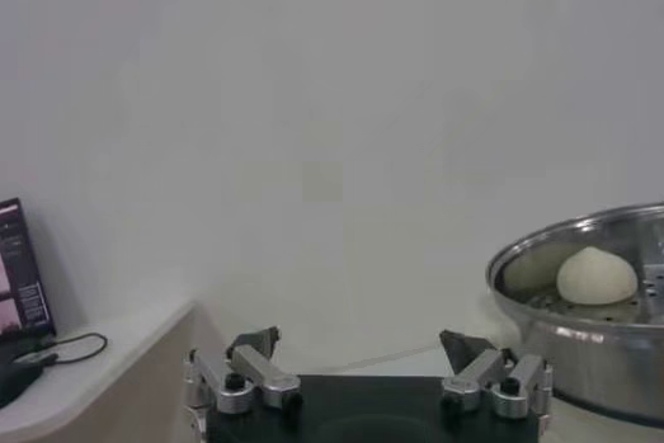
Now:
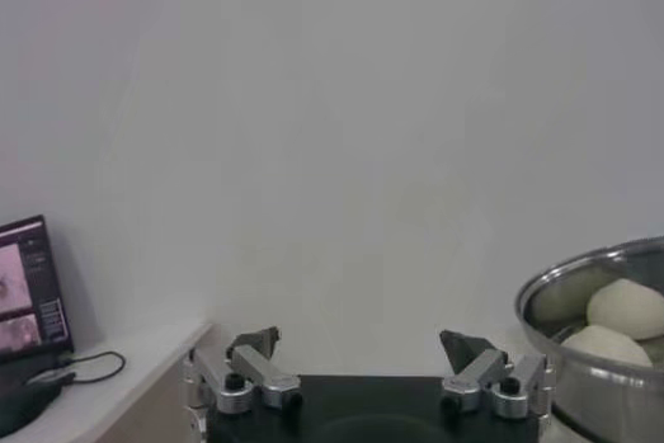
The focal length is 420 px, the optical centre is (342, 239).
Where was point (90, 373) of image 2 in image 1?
[72, 354]
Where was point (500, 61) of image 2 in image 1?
[476, 37]
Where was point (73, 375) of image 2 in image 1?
[54, 356]
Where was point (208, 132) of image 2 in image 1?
[186, 112]
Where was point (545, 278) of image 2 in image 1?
[516, 248]
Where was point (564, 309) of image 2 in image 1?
[535, 278]
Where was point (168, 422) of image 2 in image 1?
[154, 402]
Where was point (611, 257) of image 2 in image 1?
[580, 227]
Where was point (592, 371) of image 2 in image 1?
[558, 330]
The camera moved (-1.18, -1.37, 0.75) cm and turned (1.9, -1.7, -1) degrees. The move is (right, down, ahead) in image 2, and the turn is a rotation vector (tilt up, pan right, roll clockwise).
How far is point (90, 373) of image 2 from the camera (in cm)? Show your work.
Match in image 1: (72, 354)
Lens distortion: small
Corrected for the turn = (72, 354) rotated by (-1.9, 1.7, 1) degrees = (85, 362)
Parallax in y = 362 - 373 = -11 px
Pixels from centre = 362 - 239 = 123 px
Depth = (focal length * move down - pixels from centre * move ahead) / parallax = (420 * (-1.37) - 123 * 0.75) / (-11) = (-575.4 - 92.25) / (-11) = -667.65 / (-11) = 60.7 cm
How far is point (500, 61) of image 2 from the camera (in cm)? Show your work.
Match in image 1: (476, 37)
Lens distortion: small
Corrected for the turn = (476, 37) rotated by (-1.9, 1.7, 1) degrees = (491, 54)
Parallax in x = 491 - 500 = -9 px, too small to triangulate
Estimated depth ≈ 65.4 cm
